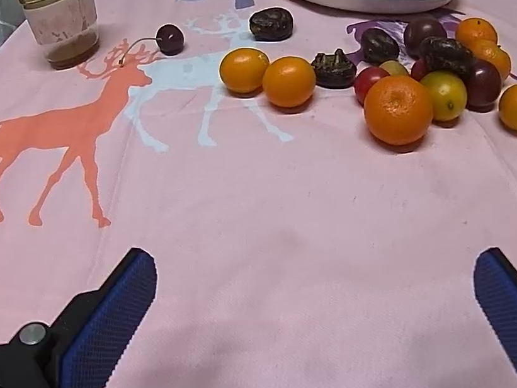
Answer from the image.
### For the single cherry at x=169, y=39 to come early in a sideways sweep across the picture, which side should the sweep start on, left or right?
Left

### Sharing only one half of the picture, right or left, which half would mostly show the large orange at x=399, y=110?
Right

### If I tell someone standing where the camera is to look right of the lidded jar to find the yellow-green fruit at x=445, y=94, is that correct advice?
Yes

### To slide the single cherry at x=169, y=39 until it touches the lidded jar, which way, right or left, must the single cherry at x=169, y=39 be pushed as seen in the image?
Left

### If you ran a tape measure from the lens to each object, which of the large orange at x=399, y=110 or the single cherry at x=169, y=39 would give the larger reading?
The single cherry

